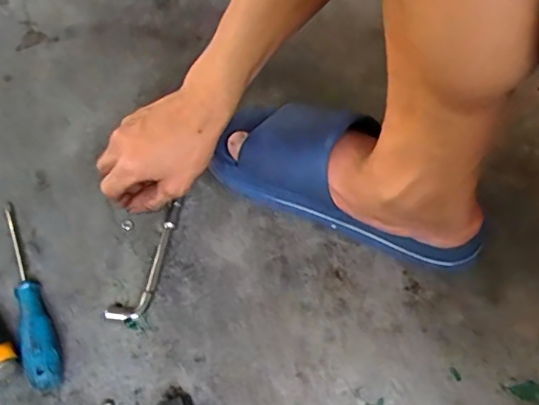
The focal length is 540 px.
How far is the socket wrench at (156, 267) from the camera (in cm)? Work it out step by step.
Edge pixels: (182, 199), (109, 320)
Real span across the view ≈ 12.9 cm
Apparent span = √((182 - 109)² + (320 - 199)²) = 141 px
Depth = focal length × real span / apparent span = 540 × 12.9 / 141 = 49.4 cm
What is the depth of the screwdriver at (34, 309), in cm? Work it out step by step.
Edge pixels: (11, 202), (43, 390)
Real span across the view ≈ 16.2 cm
Apparent span = √((43 - 11)² + (390 - 202)²) = 191 px
Depth = focal length × real span / apparent span = 540 × 16.2 / 191 = 45.8 cm
